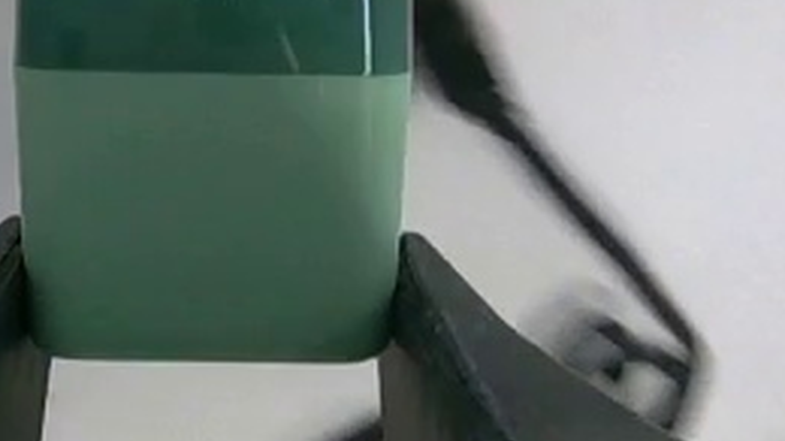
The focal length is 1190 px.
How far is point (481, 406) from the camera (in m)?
0.088
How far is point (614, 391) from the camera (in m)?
0.432
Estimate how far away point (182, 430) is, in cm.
36.6
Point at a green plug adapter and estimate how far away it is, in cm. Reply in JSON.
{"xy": [209, 89], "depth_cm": 12.3}
